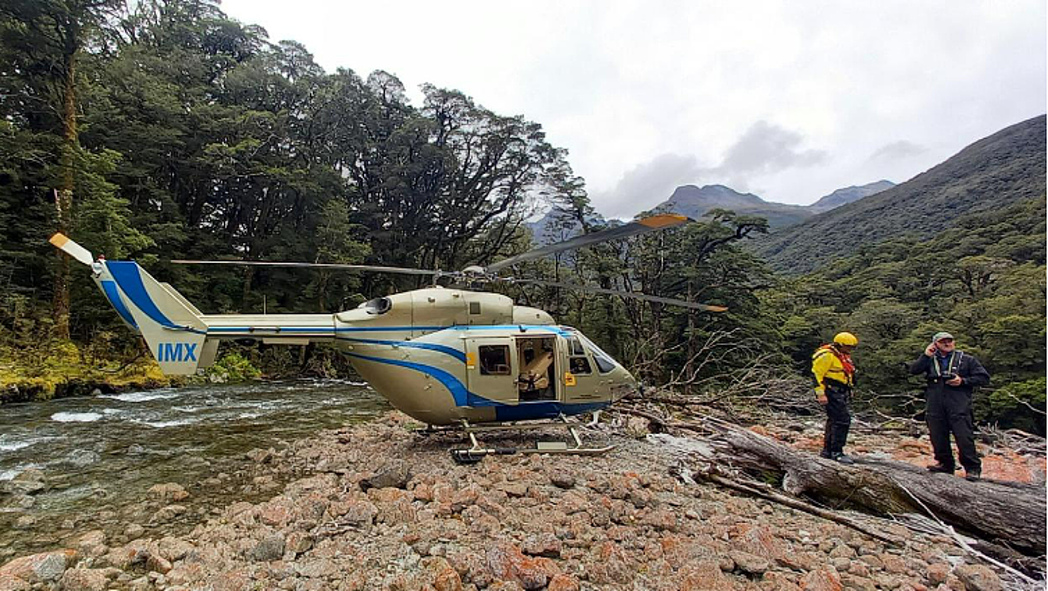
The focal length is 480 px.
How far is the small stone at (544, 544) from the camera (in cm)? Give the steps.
Endpoints: (521, 543), (562, 547)
Real size ≈ 33.0 cm
Apparent size = √((562 - 521)² + (547 - 543)²) = 41 px
Distance from the camera = focal length × real size / apparent size = 480 × 33.0 / 41 = 386.3 cm
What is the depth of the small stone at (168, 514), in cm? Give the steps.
Endpoints: (150, 520), (187, 509)
Real size ≈ 39.3 cm
Apparent size = √((187 - 150)² + (520 - 509)²) = 39 px
Distance from the camera = focal length × real size / apparent size = 480 × 39.3 / 39 = 483.7 cm
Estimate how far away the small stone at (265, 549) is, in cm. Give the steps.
Endpoints: (250, 550), (284, 550)
Real size ≈ 27.8 cm
Apparent size = 284 - 250 = 34 px
Distance from the camera = focal length × real size / apparent size = 480 × 27.8 / 34 = 392.5 cm
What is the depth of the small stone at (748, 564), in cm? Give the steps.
Endpoints: (728, 555), (770, 567)
Real size ≈ 33.1 cm
Apparent size = √((770 - 728)² + (567 - 555)²) = 44 px
Distance from the camera = focal length × real size / apparent size = 480 × 33.1 / 44 = 361.1 cm
